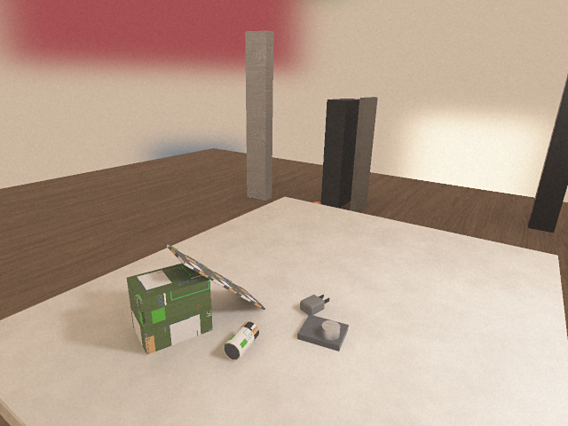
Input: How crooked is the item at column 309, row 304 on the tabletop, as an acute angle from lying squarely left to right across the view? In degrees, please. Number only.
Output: 41
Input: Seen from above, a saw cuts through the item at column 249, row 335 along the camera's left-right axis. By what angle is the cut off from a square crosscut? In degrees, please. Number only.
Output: 25
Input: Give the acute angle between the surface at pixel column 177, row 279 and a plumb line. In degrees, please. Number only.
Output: 90
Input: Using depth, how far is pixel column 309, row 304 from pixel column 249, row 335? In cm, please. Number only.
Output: 12
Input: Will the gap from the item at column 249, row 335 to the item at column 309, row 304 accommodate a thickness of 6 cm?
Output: Yes
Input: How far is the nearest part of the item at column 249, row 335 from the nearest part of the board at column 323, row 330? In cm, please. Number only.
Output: 5
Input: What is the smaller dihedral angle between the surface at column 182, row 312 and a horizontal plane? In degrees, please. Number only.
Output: 90
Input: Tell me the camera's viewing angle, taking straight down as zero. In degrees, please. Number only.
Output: 70
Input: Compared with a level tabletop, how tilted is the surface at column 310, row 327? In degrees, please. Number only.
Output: 0
